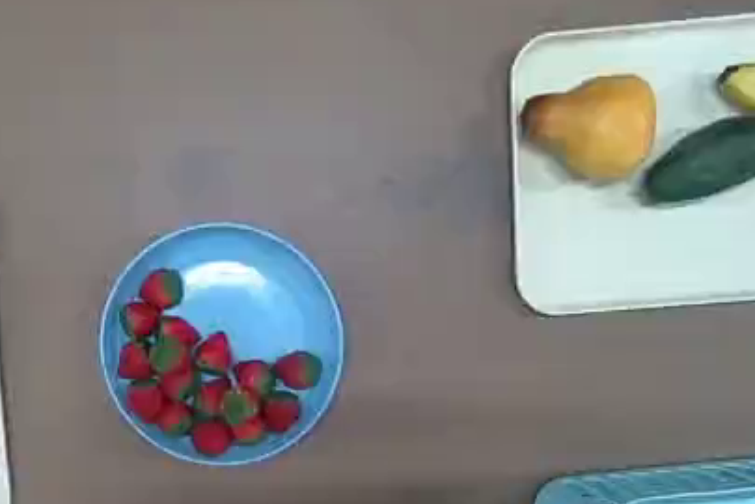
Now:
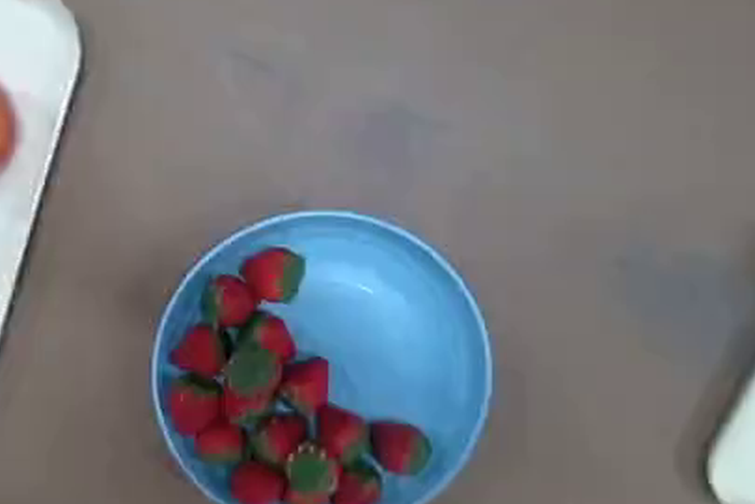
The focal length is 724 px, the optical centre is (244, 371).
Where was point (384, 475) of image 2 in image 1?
[299, 394]
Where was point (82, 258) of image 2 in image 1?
[36, 333]
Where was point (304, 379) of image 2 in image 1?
[211, 349]
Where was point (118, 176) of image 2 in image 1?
[37, 270]
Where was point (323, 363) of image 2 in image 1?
[221, 334]
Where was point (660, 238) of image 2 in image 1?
[405, 155]
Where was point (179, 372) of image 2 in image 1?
[128, 381]
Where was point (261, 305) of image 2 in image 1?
[163, 312]
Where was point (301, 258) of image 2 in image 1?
[175, 271]
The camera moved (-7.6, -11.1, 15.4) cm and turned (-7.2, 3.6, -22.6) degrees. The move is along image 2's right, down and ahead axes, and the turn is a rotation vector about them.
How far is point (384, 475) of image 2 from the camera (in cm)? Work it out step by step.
Same point in image 1: (299, 394)
Lens distortion: small
With the camera's turn undone = (299, 394) rotated by (7.2, -3.6, 22.6) degrees = (259, 316)
Disparity in y = 316 - 475 = -159 px
Pixels from centre = 316 - 371 = -55 px
Depth = (focal length * move down - pixels from centre * move ahead) / disparity = (724 * (-11.1) - (-55) * 15.4) / (-159) = (-8036.4 - (-847)) / (-159) = -7189.4 / (-159) = 45.2 cm
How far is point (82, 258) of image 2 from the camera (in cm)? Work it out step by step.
Same point in image 1: (36, 333)
Lens distortion: small
With the camera's turn undone = (36, 333) rotated by (7.2, -3.6, 22.6) degrees = (32, 151)
Disparity in y = 151 - 258 = -107 px
Pixels from centre = 151 - 371 = -220 px
Depth = (focal length * move down - pixels from centre * move ahead) / disparity = (724 * (-11.1) - (-220) * 15.4) / (-107) = (-8036.4 - (-3388)) / (-107) = -4648.4 / (-107) = 43.4 cm
